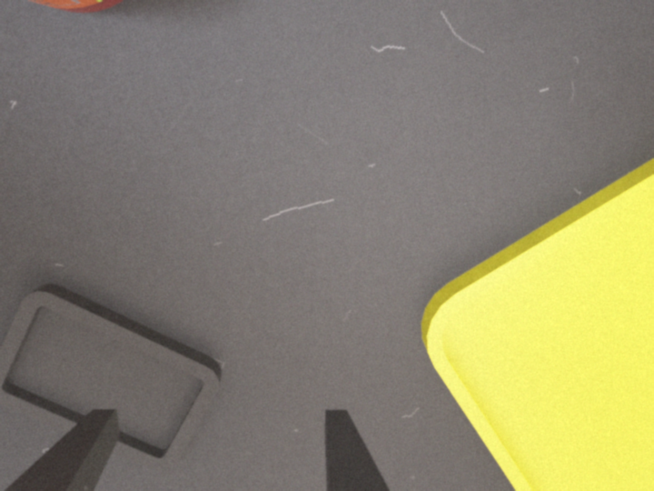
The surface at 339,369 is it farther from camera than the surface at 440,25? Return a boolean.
true
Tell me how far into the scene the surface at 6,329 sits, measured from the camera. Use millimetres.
271 mm
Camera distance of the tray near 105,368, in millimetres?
275 mm
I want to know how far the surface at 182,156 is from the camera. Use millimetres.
252 mm
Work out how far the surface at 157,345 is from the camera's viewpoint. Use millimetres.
265 mm
